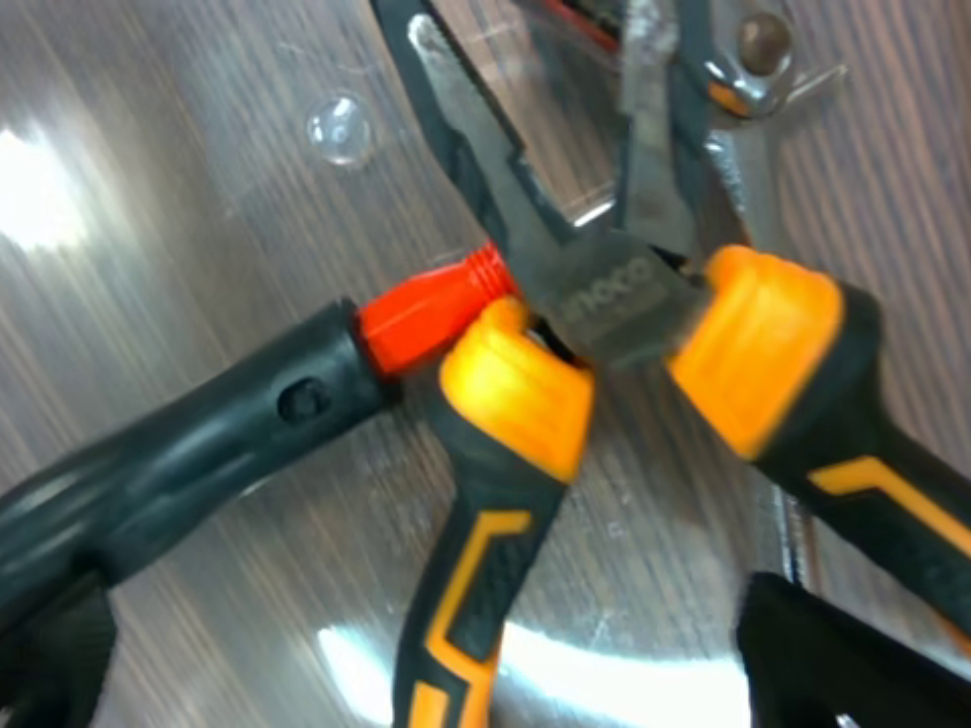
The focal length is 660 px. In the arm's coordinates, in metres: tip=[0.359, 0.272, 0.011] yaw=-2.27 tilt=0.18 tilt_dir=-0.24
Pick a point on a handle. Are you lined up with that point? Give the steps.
Handle: at (510, 407)
Where the gripper would land: (425, 602)
Error right in the picture ≈ 0.010 m
Error up in the picture ≈ 0.031 m
Picture right, in the arm's axes = (cos(yaw), sin(yaw)) = (cos(-2.27), sin(-2.27)) = (-0.644, -0.765)
Picture up, in the arm's axes = (-sin(yaw), cos(yaw)) = (0.765, -0.644)
Move = error right * picture right + error up * picture up = 0.010 * (-0.644, -0.765) + 0.031 * (0.765, -0.644) = (0.017, -0.028) m
Target = tip + move = (0.359, 0.272) + (0.017, -0.028) = (0.376, 0.244) m
Length of the move = sqrt(0.017^2 + (-0.028)^2) = 0.033 m
Lined up (within 0.02 m)? 0.033 >= 0.02, so no
